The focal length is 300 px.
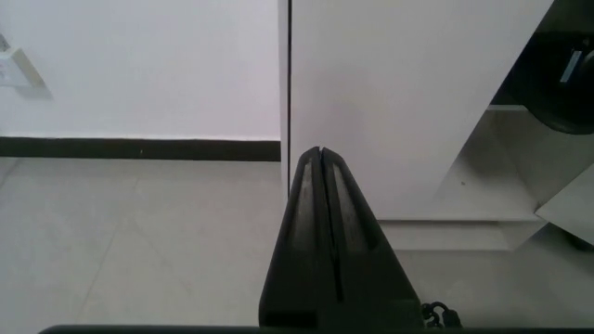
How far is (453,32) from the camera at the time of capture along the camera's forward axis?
12.11 inches

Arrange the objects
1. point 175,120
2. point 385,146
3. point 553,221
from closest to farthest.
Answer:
point 385,146
point 553,221
point 175,120

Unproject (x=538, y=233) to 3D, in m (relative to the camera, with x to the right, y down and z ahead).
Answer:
(0.606, 0.150, 0.729)

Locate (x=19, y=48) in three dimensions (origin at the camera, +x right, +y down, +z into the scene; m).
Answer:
(-0.556, -0.252, 0.601)

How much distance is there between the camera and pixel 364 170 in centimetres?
46.4

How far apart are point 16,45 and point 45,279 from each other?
1.578 feet

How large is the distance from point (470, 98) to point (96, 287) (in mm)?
744

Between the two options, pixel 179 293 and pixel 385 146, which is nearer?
pixel 385 146

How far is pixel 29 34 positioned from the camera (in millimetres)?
584

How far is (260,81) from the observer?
0.655 meters

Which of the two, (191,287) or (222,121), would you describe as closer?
(191,287)

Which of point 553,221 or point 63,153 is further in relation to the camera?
point 63,153

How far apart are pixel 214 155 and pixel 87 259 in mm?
365

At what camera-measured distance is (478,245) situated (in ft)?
2.278

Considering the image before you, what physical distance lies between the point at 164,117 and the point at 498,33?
0.669m

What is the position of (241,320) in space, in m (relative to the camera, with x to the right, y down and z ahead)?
(-0.100, 0.281, 0.567)

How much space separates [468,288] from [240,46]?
700 mm

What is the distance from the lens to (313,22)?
298 millimetres

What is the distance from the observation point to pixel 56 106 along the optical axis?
69.7cm

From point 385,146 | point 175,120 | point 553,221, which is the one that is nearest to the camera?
point 385,146

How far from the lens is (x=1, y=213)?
2.315ft

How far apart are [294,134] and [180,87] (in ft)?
1.274

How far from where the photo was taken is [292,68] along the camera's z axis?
0.334 m
